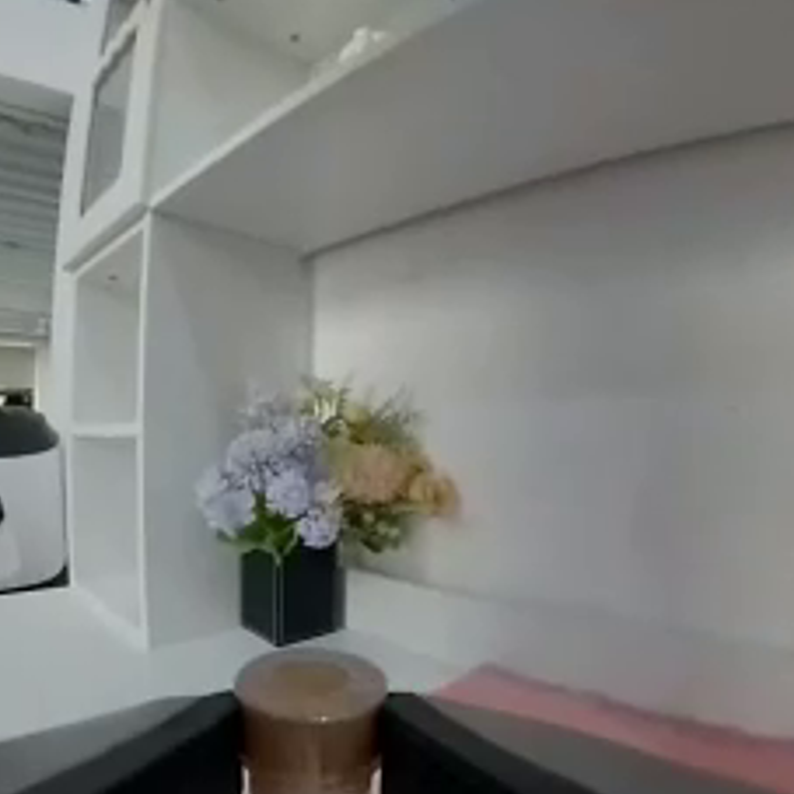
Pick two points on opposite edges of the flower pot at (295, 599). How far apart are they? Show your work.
Physical size ≈ 11.6 cm
Opposite edges: (243, 598), (341, 598)
Size in pixels = 341 - 243 = 98 px
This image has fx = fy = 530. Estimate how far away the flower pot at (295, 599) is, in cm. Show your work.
Depth = focal length × physical size / size in pixels = 530 × 11.6 / 98 = 62.7 cm
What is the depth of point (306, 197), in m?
0.538
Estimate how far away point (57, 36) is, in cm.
161.5
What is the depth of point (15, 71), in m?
1.537
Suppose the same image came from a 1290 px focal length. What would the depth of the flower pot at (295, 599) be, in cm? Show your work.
Depth = focal length × physical size / size in pixels = 1290 × 11.6 / 98 = 152.7 cm
